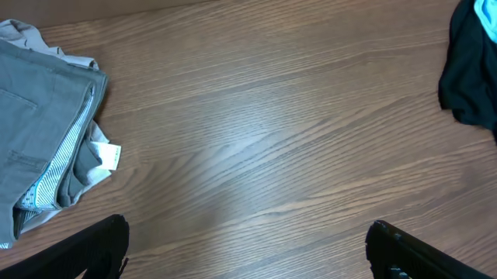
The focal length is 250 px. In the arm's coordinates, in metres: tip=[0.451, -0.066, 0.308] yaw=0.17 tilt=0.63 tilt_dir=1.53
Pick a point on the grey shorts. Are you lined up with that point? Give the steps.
Grey shorts: pixel (39, 132)
Where the gripper would land if lowered vertically: (217, 191)
Gap right in the image ≈ -0.220 m
Gap up in the image ≈ 0.072 m
Image right, in the arm's axes = (cos(yaw), sin(yaw)) = (cos(0.17), sin(0.17)) = (0.986, 0.169)
Image up, in the arm's axes = (-sin(yaw), cos(yaw)) = (-0.169, 0.986)
Move = gap right × image right + gap up × image up = -0.220 × (0.986, 0.169) + 0.072 × (-0.169, 0.986) = (-0.229, 0.034) m
Goal = tip + move = (0.451, -0.066) + (-0.229, 0.034) = (0.222, -0.032) m
Distance to move = √((-0.229)² + 0.034²) = 0.232 m
Lined up (within 0.02 m)? 0.232 ≥ 0.02, so no
